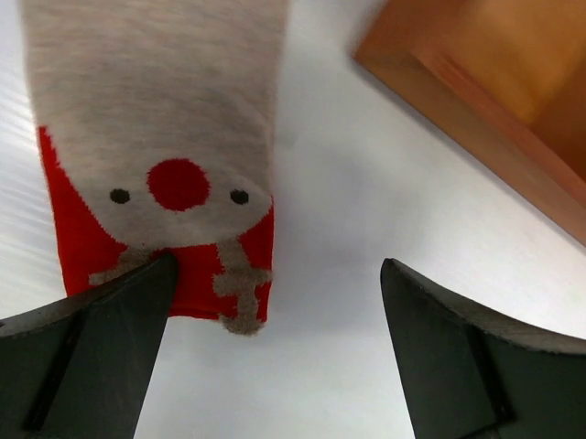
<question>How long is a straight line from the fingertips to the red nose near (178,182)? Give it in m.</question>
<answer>0.051 meters</answer>
